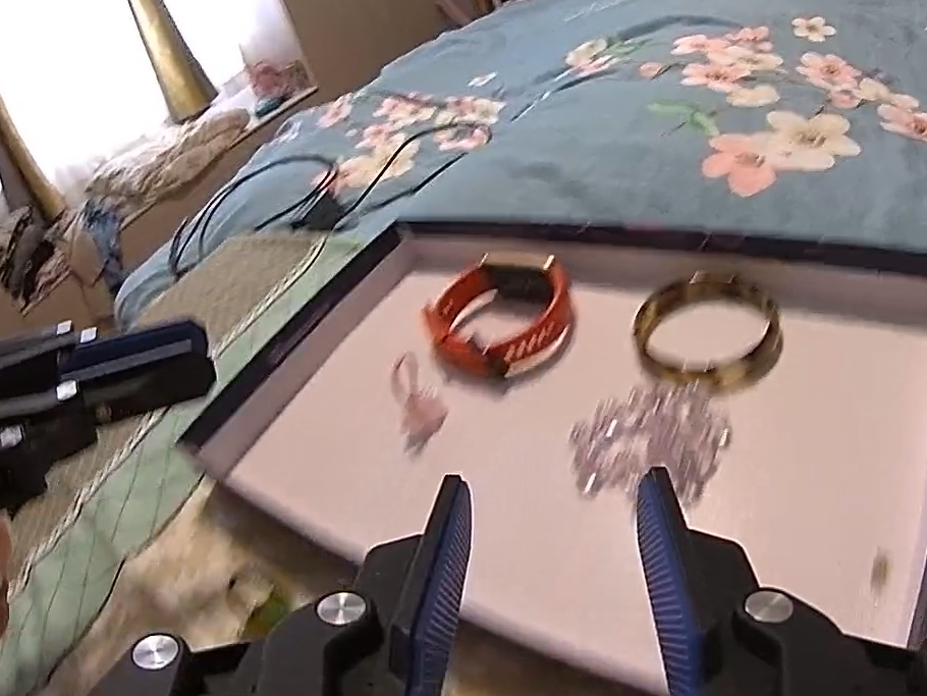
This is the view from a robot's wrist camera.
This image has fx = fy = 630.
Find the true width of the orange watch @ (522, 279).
My estimate is 6.9 cm.
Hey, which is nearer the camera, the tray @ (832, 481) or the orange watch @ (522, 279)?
It looks like the tray is nearer.
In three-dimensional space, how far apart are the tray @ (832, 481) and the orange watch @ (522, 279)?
That's roughly 17.1 cm.
